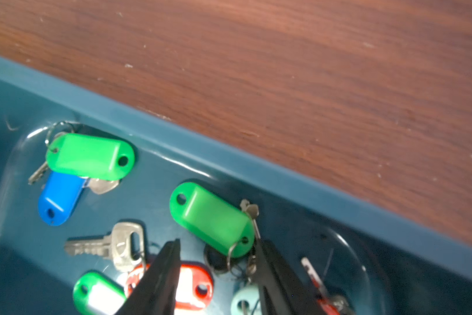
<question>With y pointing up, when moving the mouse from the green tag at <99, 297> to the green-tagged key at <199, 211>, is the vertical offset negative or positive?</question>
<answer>positive</answer>
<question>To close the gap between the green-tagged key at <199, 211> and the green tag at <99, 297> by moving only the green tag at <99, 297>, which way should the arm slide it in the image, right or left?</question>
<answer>right</answer>
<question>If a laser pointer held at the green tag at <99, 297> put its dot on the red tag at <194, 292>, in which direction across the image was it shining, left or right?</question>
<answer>right</answer>
